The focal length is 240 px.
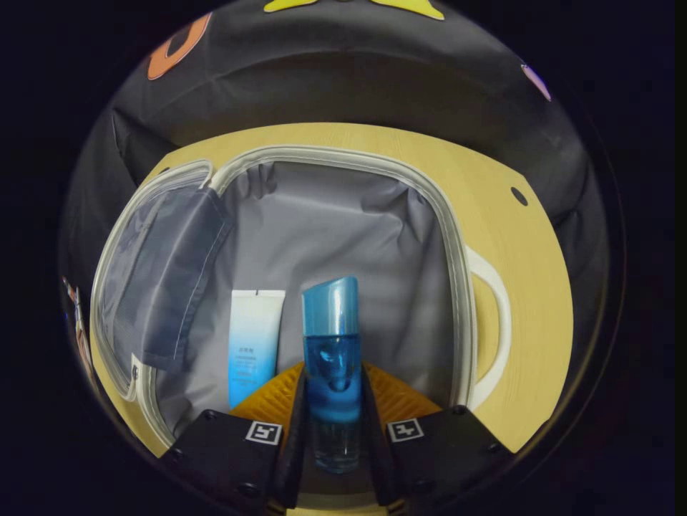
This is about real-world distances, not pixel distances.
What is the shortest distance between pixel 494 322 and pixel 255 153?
32.1 cm

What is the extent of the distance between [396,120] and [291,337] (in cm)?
50.0

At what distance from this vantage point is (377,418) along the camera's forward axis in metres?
0.072

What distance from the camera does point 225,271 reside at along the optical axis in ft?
0.625

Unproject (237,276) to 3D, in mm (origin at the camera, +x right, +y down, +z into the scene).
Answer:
(-98, 19, 193)

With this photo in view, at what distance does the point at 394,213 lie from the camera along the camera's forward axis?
22.1 cm

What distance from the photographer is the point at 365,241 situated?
216mm

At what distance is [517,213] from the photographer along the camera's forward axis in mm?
303

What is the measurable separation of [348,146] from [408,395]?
0.422 meters

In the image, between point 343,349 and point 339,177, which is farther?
point 339,177

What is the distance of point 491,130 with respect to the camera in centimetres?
34.8

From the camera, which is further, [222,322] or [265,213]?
[265,213]

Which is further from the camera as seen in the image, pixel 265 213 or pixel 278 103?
pixel 278 103

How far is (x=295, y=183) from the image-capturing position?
0.219m

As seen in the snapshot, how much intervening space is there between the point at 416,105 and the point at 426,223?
1.223ft

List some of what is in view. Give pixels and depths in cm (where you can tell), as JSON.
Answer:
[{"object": "table", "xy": [532, 287]}, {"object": "blue bottle", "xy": [332, 358], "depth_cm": 10.6}, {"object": "white-and-blue tube", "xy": [252, 344], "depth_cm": 15.5}]

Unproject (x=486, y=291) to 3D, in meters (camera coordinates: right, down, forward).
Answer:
(0.164, 0.042, 0.219)

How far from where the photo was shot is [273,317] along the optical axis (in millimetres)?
169
